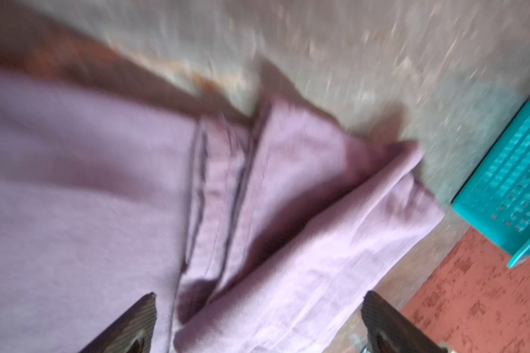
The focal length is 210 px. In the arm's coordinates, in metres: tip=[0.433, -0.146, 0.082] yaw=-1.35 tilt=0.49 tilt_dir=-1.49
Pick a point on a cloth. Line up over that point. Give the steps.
Cloth: at (124, 199)
Where the gripper would land: (216, 224)
Gap right in the picture ≈ -0.046 m
Gap up in the picture ≈ 0.030 m
Picture right, in the arm's axes = (cos(yaw), sin(yaw)) = (cos(-1.35), sin(-1.35)) = (0.219, -0.976)
Picture up, in the arm's axes = (-sin(yaw), cos(yaw)) = (0.976, 0.219)
Move = gap right × picture right + gap up × picture up = -0.046 × (0.219, -0.976) + 0.030 × (0.976, 0.219) = (0.019, 0.051) m
Target = tip + move = (0.433, -0.146) + (0.019, 0.051) = (0.452, -0.095) m
Length of the move = √(0.019² + 0.051²) = 0.054 m
Lined up already (within 0.02 m)? 0.054 ≥ 0.02, so no
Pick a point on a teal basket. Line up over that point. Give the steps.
Teal basket: at (507, 201)
Where the gripper would land: (216, 224)
Gap right in the picture ≈ 0.432 m
Gap up in the picture ≈ -0.089 m, after correcting for the viewing angle (in raw pixels, the point is above the landing spot)
Picture right, in the arm's axes = (cos(yaw), sin(yaw)) = (cos(-1.35), sin(-1.35)) = (0.219, -0.976)
Picture up, in the arm's axes = (-sin(yaw), cos(yaw)) = (0.976, 0.219)
Move = gap right × picture right + gap up × picture up = 0.432 × (0.219, -0.976) + (-0.089) × (0.976, 0.219) = (0.008, -0.441) m
Target = tip + move = (0.433, -0.146) + (0.008, -0.441) = (0.441, -0.587) m
Length of the move = √(0.008² + (-0.441)²) = 0.441 m
Lined up already (within 0.02 m)? 0.441 ≥ 0.02, so no
